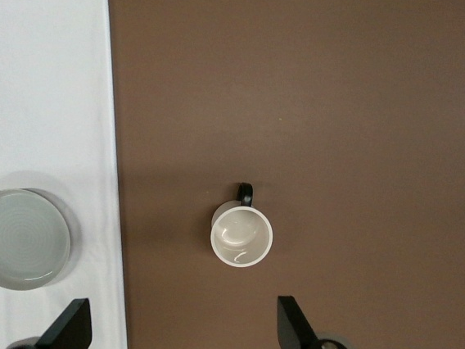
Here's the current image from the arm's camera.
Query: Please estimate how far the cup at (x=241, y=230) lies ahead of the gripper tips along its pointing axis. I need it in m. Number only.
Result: 0.398
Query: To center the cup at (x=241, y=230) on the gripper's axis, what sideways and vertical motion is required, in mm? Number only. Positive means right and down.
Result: [+80, +64]
